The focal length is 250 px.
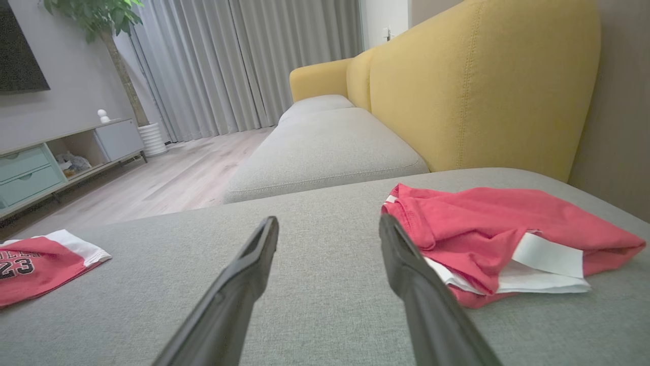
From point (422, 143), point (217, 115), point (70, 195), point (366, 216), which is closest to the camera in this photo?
point (366, 216)

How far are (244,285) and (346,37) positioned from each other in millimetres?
3725

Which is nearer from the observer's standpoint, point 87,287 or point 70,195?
point 87,287

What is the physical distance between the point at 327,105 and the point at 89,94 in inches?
98.35

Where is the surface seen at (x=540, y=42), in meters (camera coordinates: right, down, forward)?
(0.403, -0.303, 0.449)

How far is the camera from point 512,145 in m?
0.537

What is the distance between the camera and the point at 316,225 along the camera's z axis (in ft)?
1.090

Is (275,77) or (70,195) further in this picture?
(275,77)

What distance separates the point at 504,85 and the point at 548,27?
12.0 centimetres

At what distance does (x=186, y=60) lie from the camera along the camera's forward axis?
10.386ft

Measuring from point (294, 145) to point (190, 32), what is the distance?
131.36 inches

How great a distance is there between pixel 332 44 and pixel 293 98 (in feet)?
3.496

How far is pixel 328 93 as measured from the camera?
2.615 meters

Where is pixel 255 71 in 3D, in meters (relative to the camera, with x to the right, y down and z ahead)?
(-0.918, -1.736, 3.268)

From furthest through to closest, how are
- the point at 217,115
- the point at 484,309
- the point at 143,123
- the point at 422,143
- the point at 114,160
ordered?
the point at 217,115, the point at 143,123, the point at 114,160, the point at 422,143, the point at 484,309

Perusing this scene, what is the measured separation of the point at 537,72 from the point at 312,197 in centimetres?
49.9

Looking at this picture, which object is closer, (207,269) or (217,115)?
(207,269)

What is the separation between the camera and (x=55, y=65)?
2114 mm

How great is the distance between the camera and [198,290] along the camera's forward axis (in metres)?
0.255

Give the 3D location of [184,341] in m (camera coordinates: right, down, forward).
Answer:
(-0.032, 0.031, 0.056)

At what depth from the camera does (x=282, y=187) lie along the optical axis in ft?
2.057

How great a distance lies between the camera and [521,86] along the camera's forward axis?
482 millimetres

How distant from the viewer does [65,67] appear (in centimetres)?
219.8
